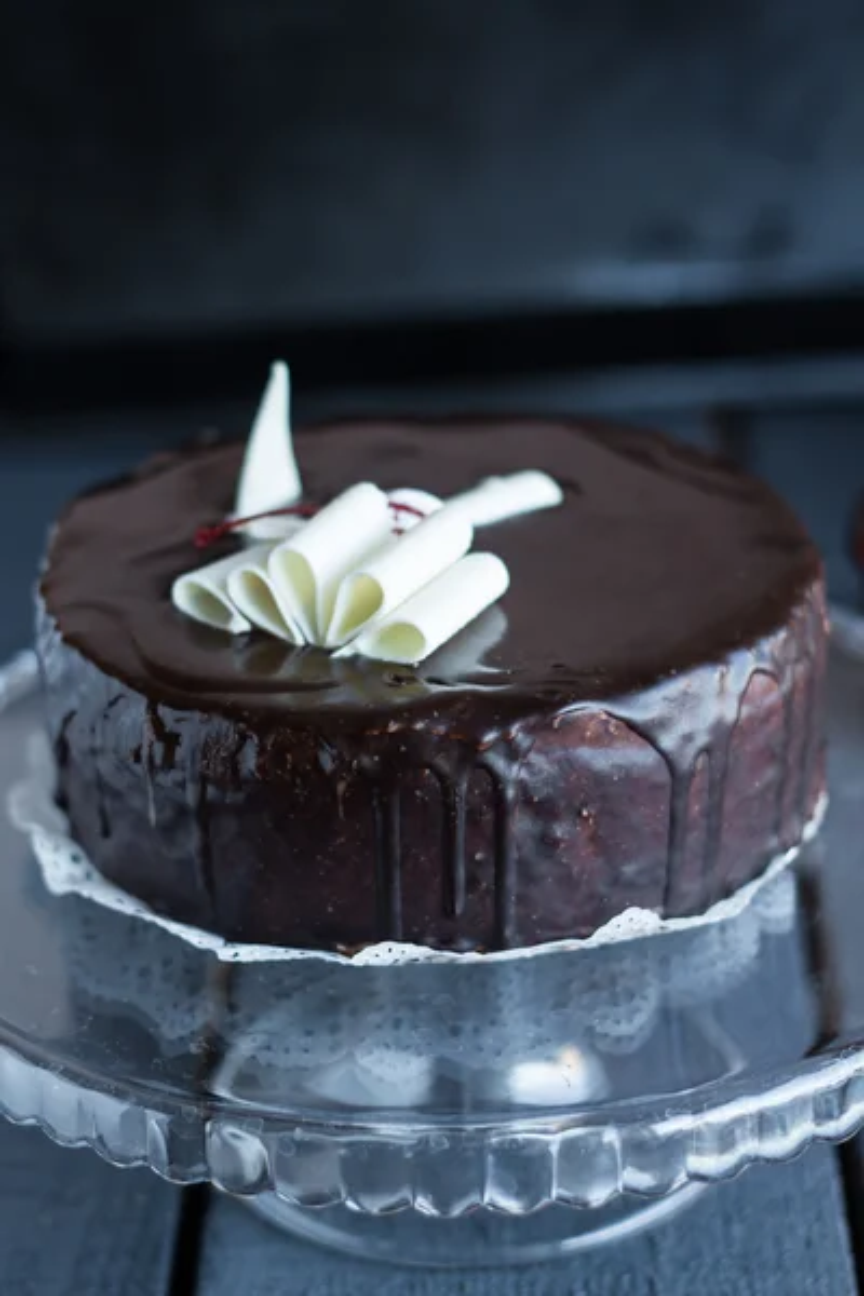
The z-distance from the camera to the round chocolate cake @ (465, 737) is 76.9 cm.
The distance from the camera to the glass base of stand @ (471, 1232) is 80.7 cm.
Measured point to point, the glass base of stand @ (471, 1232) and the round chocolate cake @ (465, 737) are 13.9 cm apart.
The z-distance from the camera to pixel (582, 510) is 88.1 cm.
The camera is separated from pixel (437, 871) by 78.5 cm.
